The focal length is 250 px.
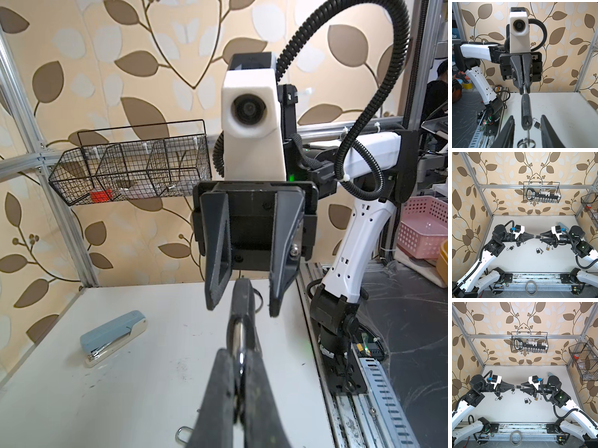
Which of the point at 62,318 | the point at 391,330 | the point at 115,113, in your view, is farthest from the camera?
the point at 62,318

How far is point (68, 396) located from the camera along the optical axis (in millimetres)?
552

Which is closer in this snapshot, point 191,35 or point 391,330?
point 391,330

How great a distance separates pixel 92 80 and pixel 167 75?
7.96 inches

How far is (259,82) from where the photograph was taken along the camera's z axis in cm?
14.8

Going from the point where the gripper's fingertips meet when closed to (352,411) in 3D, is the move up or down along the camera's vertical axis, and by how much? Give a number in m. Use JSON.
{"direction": "down", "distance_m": 0.267}

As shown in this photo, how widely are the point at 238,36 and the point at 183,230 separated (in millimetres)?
528

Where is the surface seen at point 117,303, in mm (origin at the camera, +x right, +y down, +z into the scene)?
(-320, 229, 786)

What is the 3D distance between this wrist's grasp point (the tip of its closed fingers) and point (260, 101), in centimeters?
13.7

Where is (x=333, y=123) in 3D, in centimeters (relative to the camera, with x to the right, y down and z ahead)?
(29.1, -24.8, 63.9)

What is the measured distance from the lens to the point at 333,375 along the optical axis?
0.48 metres

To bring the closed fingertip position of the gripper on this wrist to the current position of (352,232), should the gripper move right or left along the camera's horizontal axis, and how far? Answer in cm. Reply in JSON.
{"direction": "right", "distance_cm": 24.5}

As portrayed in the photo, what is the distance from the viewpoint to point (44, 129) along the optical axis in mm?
748

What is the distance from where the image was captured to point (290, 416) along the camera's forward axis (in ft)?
1.46

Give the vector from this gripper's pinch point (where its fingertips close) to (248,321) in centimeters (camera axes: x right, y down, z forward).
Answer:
(0.5, -1.3, 0.9)

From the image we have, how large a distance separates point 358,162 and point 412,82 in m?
0.41

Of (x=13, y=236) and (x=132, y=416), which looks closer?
(x=132, y=416)

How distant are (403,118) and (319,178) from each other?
0.53 metres

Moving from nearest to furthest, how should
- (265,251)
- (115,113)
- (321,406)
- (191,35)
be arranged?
(265,251) < (321,406) < (191,35) < (115,113)

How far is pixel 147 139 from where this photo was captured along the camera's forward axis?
71.3cm

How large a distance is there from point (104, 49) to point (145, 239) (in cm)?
50.7

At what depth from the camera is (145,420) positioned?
0.48 meters

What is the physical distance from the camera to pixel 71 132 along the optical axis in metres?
0.74

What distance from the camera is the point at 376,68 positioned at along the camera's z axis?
0.59 m

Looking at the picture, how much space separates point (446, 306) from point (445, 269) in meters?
0.09

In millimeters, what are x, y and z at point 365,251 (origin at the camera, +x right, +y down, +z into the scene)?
(270, 49, 457)

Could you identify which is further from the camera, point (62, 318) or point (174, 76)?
point (62, 318)
